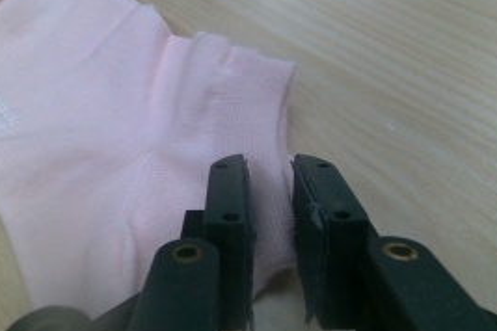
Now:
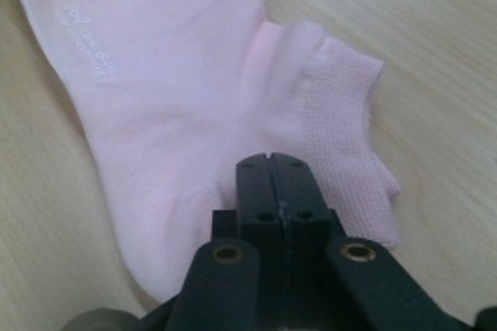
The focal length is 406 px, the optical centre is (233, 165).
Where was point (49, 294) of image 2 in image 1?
out of view
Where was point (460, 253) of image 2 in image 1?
hidden
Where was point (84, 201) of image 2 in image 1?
out of view
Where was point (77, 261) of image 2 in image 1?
out of view
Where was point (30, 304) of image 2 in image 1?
out of view
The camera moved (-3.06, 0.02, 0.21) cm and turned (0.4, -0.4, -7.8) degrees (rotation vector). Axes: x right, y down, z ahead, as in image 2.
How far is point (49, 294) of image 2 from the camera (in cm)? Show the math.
Same point in image 1: out of view, so can't triangulate
Estimated depth ≈ 10.1 cm
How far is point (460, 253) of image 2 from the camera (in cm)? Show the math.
Same point in image 1: hidden, so can't triangulate
Estimated depth ≈ 11.3 cm
